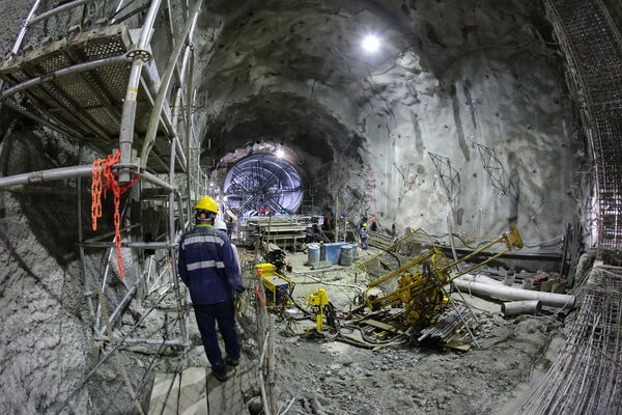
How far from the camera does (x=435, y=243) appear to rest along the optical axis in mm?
10328

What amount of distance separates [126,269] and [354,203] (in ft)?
41.7

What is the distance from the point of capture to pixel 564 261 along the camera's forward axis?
7.30 m

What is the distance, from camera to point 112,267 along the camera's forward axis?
12.0ft

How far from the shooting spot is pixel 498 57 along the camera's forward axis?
8.70 meters

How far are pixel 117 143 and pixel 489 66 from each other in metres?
9.58

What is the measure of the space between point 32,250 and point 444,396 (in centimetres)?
410

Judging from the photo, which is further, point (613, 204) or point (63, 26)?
point (613, 204)

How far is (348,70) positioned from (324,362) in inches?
439

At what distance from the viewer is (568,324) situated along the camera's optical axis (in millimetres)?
4488

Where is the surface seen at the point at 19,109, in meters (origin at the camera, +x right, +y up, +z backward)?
(-2.01, 0.68, -2.21)

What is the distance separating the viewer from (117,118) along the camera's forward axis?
2.74m

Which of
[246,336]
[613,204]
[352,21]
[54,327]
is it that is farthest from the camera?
[352,21]

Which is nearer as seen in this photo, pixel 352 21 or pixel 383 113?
pixel 352 21

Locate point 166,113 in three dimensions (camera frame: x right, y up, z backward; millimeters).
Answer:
(-1272, 825, -2814)

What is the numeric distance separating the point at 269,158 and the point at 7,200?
1910cm

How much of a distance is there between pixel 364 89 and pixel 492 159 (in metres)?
5.98

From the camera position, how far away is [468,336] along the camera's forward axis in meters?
4.99

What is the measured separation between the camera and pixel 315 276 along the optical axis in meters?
9.40

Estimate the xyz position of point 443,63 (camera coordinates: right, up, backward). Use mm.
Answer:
(4256, 4623, -10305)

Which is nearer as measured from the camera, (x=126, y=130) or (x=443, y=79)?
(x=126, y=130)

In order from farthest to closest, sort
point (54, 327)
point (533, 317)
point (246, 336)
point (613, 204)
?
point (613, 204) > point (533, 317) > point (246, 336) > point (54, 327)

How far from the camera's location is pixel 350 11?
9.98 metres
